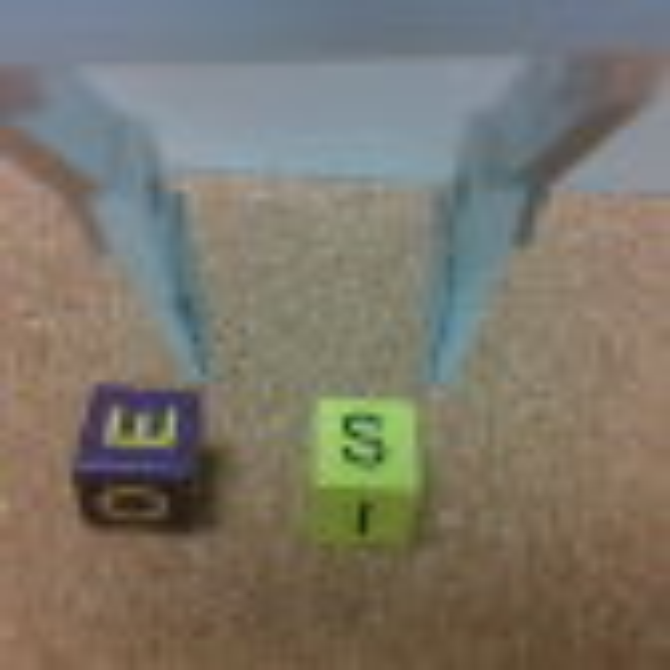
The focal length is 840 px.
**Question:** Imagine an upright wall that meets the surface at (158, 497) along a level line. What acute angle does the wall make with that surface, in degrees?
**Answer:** about 2°

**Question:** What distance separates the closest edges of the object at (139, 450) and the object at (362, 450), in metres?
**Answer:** about 0.036 m

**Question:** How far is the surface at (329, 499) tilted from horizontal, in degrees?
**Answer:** about 88°

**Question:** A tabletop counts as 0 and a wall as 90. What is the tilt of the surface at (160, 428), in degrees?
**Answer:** about 1°

